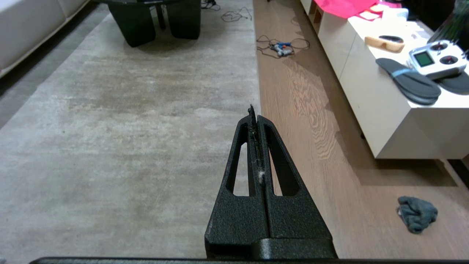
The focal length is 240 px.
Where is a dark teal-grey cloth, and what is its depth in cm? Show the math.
Pixel: (419, 212)
Edge pixels: (403, 220), (427, 201)
Size in the image = sqrt((427 - 403)**2 + (220 - 201)**2) = 31 px
Physical size ~ 11.5 cm
Distance from the camera = focal length * physical size / size in the image = 240 * 11.5 / 31 = 89.0 cm
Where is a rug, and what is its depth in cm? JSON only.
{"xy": [116, 138], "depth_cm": 122.4}
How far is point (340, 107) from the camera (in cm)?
138.5
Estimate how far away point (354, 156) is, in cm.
114.6
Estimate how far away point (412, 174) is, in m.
1.070
